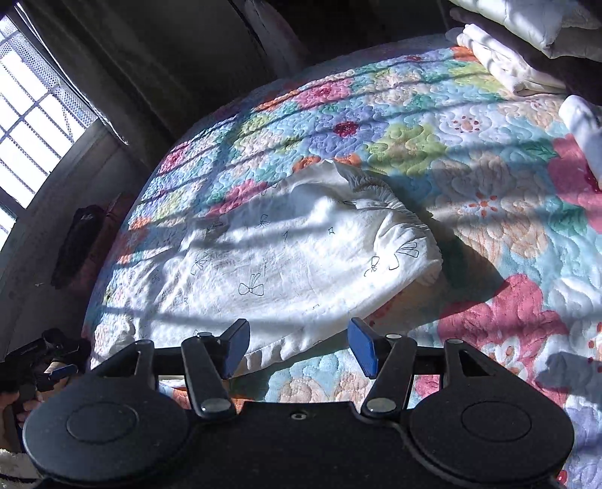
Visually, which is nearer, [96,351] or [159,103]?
[96,351]

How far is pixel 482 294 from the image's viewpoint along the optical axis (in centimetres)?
22.9

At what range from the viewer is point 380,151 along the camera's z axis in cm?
39.1

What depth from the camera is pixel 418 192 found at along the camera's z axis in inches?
12.71

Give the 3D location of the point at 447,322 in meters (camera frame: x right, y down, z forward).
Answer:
(0.142, 0.059, 0.236)

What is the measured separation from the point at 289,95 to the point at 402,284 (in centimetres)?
66.9

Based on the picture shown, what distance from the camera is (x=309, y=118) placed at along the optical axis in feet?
1.780

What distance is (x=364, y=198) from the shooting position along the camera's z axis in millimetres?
331

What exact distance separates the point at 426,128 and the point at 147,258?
59.6 centimetres

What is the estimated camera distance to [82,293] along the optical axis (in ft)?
2.332

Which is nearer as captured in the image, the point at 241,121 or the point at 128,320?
the point at 128,320

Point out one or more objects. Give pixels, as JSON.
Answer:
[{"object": "window", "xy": [34, 124]}]

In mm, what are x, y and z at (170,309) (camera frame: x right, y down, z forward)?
(-217, 82, 439)

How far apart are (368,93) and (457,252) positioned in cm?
42.2

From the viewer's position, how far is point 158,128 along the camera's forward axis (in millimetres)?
1072

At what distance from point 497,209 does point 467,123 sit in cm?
17.7

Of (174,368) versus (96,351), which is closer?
(174,368)

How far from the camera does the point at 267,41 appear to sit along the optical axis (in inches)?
34.47
